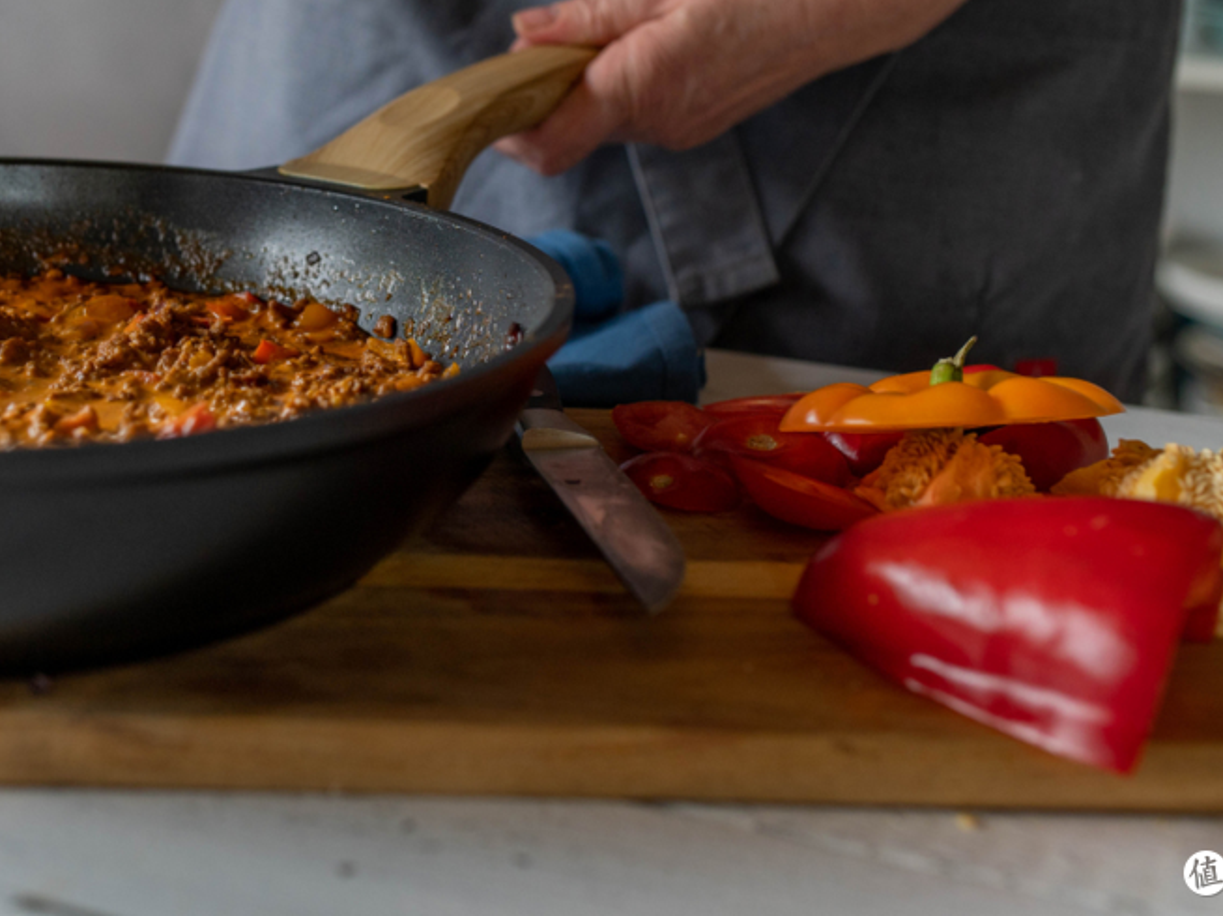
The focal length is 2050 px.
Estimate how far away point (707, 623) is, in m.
0.45
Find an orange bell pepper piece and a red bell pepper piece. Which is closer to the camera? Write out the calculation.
Orange bell pepper piece: at (950, 400), depth ≈ 49.5 cm
Red bell pepper piece: at (1027, 610), depth ≈ 41.4 cm
Depths: 41.4 < 49.5
Answer: red bell pepper piece
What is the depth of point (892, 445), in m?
0.51
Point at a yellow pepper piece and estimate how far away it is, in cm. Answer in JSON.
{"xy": [1214, 494], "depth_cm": 48.1}
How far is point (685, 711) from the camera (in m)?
0.42
